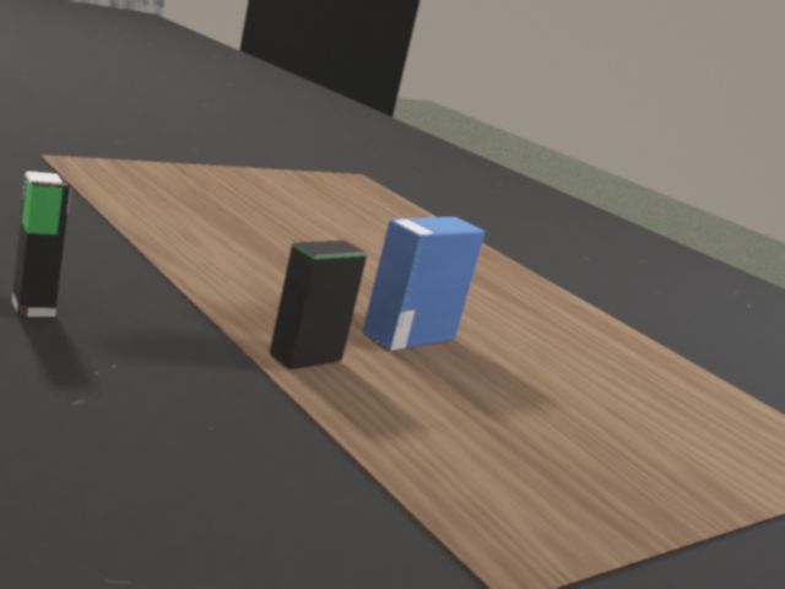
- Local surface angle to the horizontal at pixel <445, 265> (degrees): 90
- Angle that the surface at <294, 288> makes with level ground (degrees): 90
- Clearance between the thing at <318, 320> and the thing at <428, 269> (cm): 3.1
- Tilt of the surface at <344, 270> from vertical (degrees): 0
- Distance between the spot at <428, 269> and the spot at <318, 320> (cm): 6.4
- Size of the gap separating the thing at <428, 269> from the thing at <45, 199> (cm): 13.6
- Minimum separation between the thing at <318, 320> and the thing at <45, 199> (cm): 8.8
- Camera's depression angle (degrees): 20
